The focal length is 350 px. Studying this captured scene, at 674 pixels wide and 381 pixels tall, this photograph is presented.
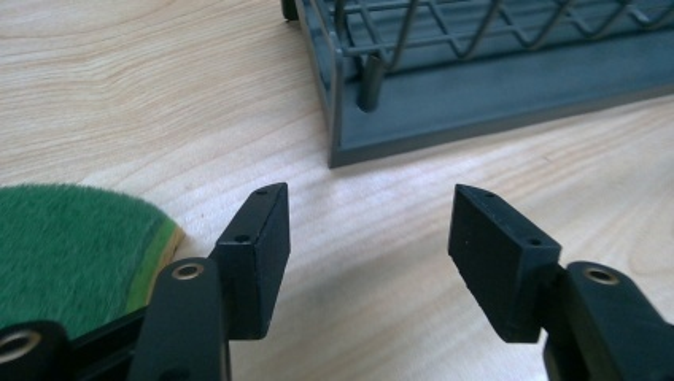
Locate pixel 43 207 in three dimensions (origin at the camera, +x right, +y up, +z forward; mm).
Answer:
(-88, -5, 103)

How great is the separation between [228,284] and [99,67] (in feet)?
0.480

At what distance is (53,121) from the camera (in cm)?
14.6

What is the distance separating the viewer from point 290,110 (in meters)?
0.159

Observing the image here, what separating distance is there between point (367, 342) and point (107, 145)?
0.131 metres

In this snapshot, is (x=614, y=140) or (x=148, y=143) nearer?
(x=148, y=143)

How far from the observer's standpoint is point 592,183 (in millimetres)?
158

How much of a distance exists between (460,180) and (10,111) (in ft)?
0.641

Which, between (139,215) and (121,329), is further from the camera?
(139,215)

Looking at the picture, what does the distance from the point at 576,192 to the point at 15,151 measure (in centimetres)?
24.0

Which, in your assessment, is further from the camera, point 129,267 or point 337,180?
point 337,180

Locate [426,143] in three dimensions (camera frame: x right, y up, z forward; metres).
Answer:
(0.040, 0.021, 0.153)

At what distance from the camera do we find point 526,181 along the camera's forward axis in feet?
0.508

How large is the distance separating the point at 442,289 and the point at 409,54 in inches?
3.84

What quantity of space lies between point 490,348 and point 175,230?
0.120 m

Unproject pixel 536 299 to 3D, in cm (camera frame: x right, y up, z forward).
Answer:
(4.1, -2.3, 7.1)

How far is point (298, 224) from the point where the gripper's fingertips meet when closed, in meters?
0.035

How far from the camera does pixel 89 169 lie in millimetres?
139

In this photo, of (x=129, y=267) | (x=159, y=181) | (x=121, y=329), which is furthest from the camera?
(x=159, y=181)

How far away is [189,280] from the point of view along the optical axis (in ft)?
0.208

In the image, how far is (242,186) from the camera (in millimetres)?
141

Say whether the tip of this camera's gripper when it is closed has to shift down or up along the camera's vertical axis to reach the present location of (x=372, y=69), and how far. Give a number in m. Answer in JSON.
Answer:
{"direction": "up", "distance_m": 0.052}

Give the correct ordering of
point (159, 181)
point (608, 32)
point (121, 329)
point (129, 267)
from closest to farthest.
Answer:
point (121, 329), point (129, 267), point (159, 181), point (608, 32)

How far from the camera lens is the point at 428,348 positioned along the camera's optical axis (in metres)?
0.122

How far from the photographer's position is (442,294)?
13.1 centimetres

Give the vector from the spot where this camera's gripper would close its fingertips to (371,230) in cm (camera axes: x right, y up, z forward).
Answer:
(0.4, -0.9, 2.5)

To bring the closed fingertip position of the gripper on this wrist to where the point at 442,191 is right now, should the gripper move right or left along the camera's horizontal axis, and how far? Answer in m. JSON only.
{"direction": "right", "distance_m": 0.036}
